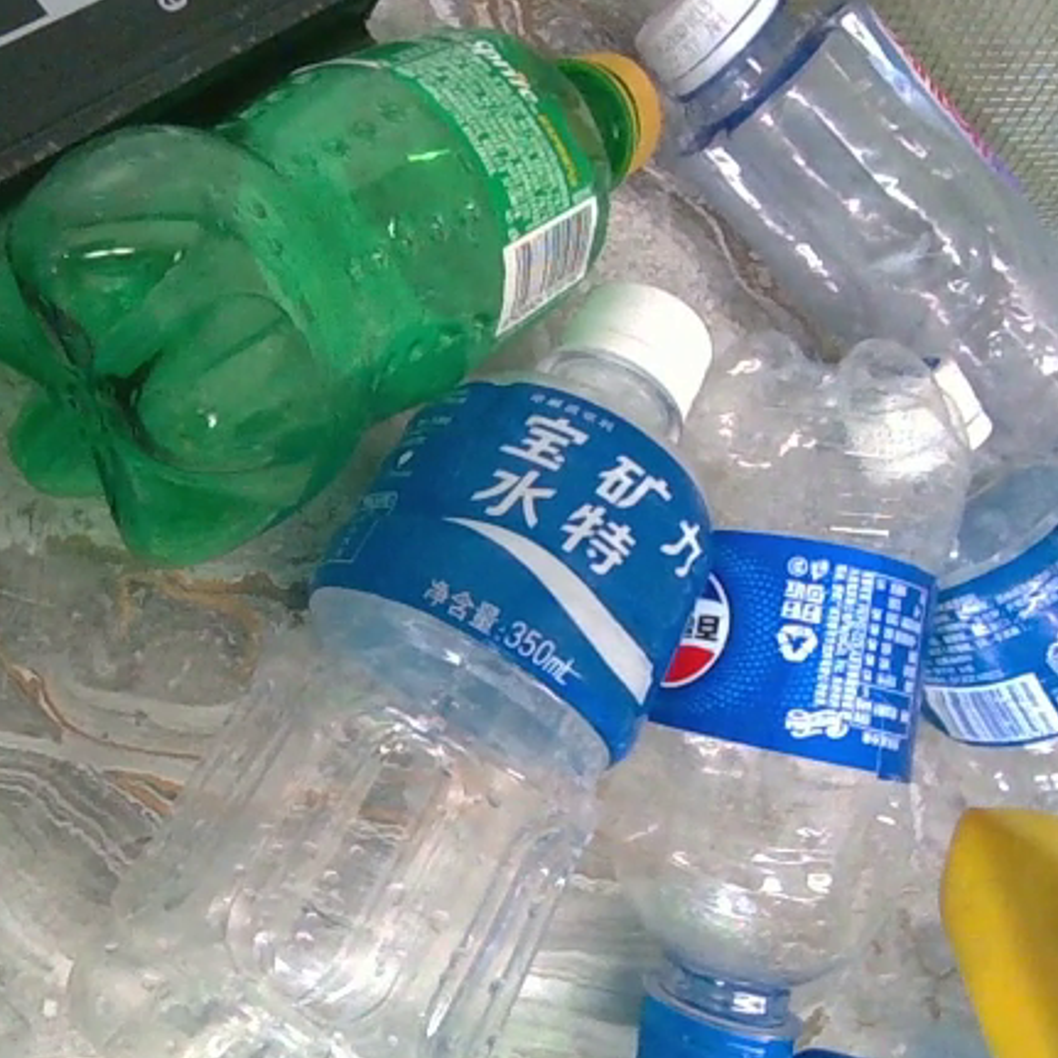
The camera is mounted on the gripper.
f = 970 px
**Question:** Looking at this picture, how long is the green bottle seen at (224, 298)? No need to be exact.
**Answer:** 12 cm

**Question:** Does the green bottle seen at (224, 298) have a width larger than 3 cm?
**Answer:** yes

